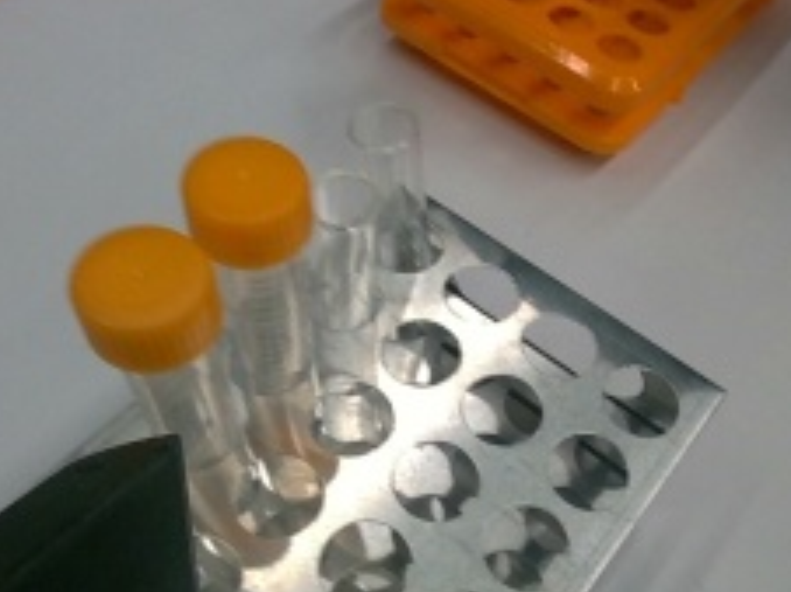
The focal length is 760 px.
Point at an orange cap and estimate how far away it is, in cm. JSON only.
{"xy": [145, 299], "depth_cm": 11.3}
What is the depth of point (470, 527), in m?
0.158
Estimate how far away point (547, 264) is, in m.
0.292
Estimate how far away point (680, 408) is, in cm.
18.0
